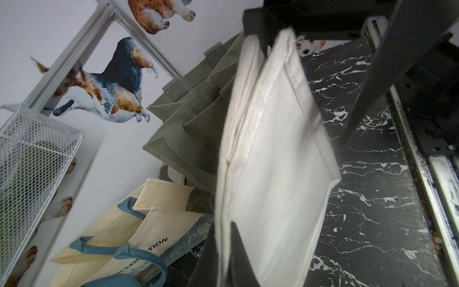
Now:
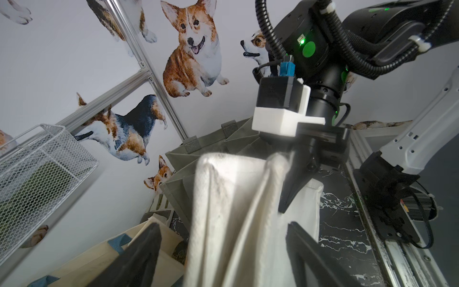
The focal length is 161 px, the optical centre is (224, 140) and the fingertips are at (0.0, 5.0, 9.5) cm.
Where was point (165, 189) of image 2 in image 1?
[151, 150]
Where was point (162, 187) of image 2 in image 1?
[147, 148]
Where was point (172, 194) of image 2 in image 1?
[162, 152]
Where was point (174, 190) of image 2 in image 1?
[163, 148]
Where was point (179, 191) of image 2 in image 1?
[168, 149]
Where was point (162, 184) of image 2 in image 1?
[145, 146]
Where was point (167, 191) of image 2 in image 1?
[154, 151]
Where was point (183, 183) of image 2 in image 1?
[166, 141]
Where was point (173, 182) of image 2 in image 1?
[157, 141]
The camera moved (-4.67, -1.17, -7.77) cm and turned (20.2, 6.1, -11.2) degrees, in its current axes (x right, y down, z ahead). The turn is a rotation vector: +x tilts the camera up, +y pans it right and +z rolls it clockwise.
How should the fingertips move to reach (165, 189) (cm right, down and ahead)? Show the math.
In image 1: (151, 150)
Lens distortion: small
Corrected for the turn = (151, 150) rotated by (-20.2, -6.1, 11.2) degrees = (116, 194)
Disparity in x = 116 - 165 = -49 px
Pixels from centre = 116 - 224 = -108 px
Depth = (focal length * move right - pixels from centre * move ahead) / disparity = (161 * (-4.67) - (-108) * (-7.77)) / (-49) = (-751.87 - 839.16) / (-49) = -1591.03 / (-49) = 32.5 cm
Right of the camera ~ -12.0 cm
Down from the camera ~ 9.3 cm
Offset = (right, down, depth) - fingertips = (-12.0, 9.3, 32.5) - (0.0, 5.0, 9.5) = (-12.0, 4.3, 23.0) cm
Between the fingers? no
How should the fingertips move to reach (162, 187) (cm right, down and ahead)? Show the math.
In image 1: (147, 148)
Lens distortion: small
Corrected for the turn = (147, 148) rotated by (-20.2, -6.1, 11.2) degrees = (112, 191)
Disparity in x = 112 - 162 = -50 px
Pixels from centre = 112 - 224 = -112 px
Depth = (focal length * move right - pixels from centre * move ahead) / disparity = (161 * (-4.67) - (-112) * (-7.77)) / (-50) = (-751.87 - 870.24) / (-50) = -1622.11 / (-50) = 32.4 cm
Right of the camera ~ -12.5 cm
Down from the camera ~ 9.0 cm
Offset = (right, down, depth) - fingertips = (-12.5, 9.0, 32.4) - (0.0, 5.0, 9.5) = (-12.5, 4.0, 22.9) cm
Between the fingers? no
